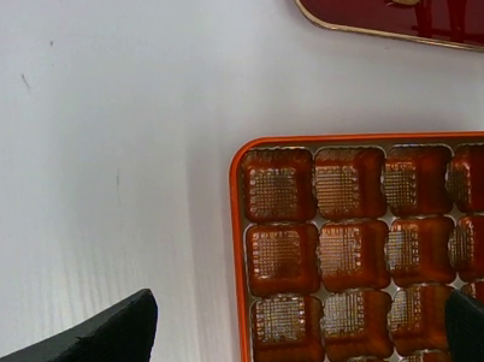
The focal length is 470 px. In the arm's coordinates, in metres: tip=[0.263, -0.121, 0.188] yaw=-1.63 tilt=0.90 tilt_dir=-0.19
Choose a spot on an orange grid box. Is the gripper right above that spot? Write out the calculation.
Orange grid box: pixel (240, 296)
Going straight down, the gripper lands at: (263, 281)
Gap right in the picture ≈ -0.016 m
Gap up in the picture ≈ -0.006 m
Picture right, in the arm's axes = (cos(yaw), sin(yaw)) = (cos(-1.63), sin(-1.63)) = (-0.059, -0.998)
Picture up, in the arm's axes = (-sin(yaw), cos(yaw)) = (0.998, -0.059)
Move = gap right × picture right + gap up × picture up = -0.016 × (-0.059, -0.998) + (-0.006) × (0.998, -0.059) = (-0.005, 0.016) m
Target = tip + move = (0.263, -0.121) + (-0.005, 0.016) = (0.258, -0.105) m
Length of the move = √((-0.005)² + 0.016²) = 0.017 m
Lined up (within 0.02 m)? 0.017 < 0.02, so yes
